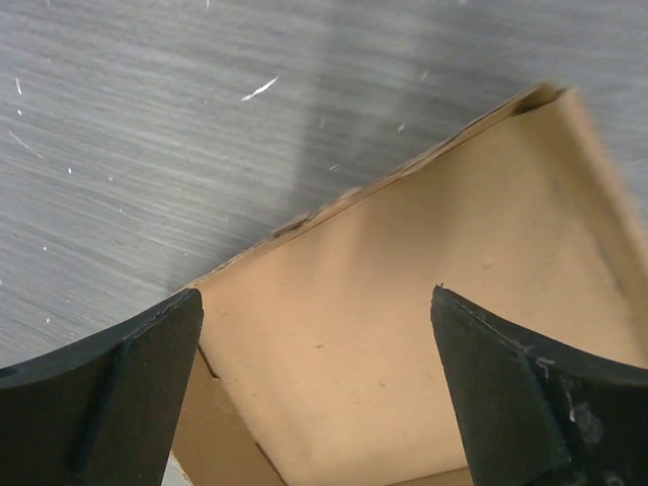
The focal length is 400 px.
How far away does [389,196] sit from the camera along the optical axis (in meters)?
0.217

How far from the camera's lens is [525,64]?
182 millimetres

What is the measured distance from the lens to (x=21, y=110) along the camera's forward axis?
28.2 centimetres

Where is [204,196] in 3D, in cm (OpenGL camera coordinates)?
(-7.3, 3.2, -25.4)

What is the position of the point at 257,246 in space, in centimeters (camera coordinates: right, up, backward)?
(-3.8, 0.1, -25.0)

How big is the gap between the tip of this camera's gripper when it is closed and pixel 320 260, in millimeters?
89

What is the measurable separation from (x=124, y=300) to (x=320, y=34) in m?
0.230

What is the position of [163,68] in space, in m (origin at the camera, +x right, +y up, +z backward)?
(-0.094, 0.109, -0.239)

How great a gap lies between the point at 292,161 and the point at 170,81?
9.1cm

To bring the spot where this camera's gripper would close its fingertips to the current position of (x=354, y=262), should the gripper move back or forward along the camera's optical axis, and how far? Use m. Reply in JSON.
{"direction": "forward", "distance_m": 0.082}

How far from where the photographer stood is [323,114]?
21.7 centimetres

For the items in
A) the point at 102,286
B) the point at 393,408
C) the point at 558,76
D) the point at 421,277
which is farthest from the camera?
the point at 102,286

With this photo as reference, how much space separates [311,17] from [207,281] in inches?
6.76

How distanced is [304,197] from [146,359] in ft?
0.482

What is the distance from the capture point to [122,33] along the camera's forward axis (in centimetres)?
24.2

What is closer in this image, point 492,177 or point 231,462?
point 492,177

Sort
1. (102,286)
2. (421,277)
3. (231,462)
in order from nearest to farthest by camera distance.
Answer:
(421,277), (231,462), (102,286)

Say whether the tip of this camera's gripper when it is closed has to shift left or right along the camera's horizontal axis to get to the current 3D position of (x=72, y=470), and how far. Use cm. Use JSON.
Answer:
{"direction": "left", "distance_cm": 4.4}

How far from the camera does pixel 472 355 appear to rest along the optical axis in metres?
0.109

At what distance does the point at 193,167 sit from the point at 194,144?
0.014 metres

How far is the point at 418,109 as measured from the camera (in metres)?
0.202

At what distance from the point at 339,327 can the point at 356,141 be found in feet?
0.366

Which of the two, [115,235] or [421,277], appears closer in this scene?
[421,277]

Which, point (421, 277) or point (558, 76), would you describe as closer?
point (558, 76)

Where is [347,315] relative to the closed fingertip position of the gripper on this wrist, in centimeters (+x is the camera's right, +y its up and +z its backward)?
(2.0, -2.3, -9.3)

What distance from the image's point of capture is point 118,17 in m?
0.239

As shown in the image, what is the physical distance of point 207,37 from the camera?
226 millimetres
